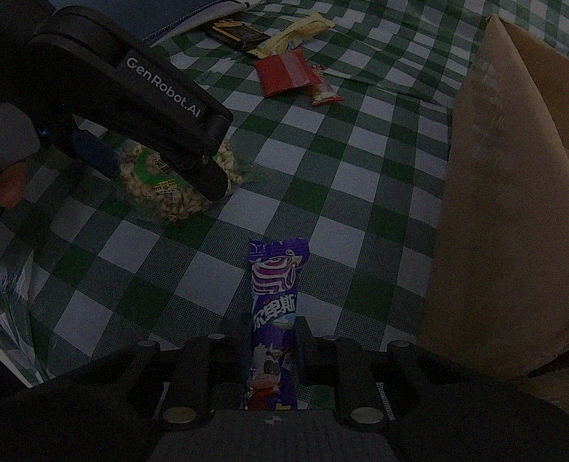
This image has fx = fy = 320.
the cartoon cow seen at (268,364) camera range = 12 centimeters
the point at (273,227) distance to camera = 20 centimeters
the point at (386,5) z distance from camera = 40 centimeters
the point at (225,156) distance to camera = 20 centimeters
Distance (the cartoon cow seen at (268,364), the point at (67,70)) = 13 centimeters
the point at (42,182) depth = 19 centimeters
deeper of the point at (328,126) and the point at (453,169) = the point at (328,126)
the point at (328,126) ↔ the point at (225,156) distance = 11 centimeters
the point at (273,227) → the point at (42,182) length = 18 centimeters
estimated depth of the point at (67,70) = 8 centimeters
